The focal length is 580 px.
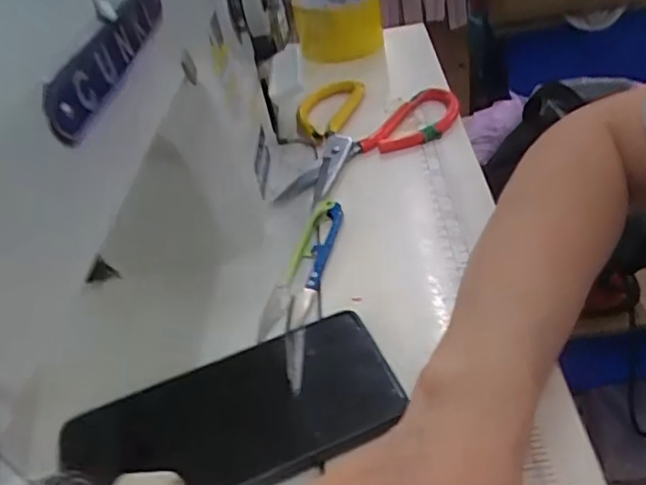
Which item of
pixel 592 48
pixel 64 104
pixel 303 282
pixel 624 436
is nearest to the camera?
pixel 64 104

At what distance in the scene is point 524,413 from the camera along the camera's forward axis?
0.246 metres

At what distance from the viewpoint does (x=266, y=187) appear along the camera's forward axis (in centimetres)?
43.0

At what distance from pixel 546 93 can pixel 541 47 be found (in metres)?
0.497

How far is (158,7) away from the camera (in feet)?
0.818

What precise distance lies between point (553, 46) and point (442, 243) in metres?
0.966

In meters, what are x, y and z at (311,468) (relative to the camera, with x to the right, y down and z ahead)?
(-0.005, 0.105, 0.271)

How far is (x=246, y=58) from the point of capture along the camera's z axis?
0.420 m

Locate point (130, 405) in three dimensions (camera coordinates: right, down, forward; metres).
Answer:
(-0.098, 0.083, 0.306)

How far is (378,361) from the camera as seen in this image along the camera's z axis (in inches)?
12.28

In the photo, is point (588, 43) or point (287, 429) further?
point (588, 43)

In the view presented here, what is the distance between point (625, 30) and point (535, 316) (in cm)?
131.7

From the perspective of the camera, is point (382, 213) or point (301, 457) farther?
point (382, 213)

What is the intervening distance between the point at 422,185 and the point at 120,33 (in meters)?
0.260

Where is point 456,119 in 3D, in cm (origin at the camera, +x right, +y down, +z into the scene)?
(11.4, -10.5, 49.3)

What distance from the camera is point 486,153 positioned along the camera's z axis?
0.778 meters

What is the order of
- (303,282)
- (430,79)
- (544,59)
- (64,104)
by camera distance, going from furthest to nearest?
(544,59)
(430,79)
(303,282)
(64,104)

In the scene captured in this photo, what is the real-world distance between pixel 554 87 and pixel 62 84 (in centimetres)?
67.1

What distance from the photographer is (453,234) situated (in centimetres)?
38.2

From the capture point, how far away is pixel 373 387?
0.304 m

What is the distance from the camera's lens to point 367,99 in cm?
56.8

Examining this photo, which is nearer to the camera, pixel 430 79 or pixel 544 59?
pixel 430 79

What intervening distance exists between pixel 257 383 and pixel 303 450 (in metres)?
0.048
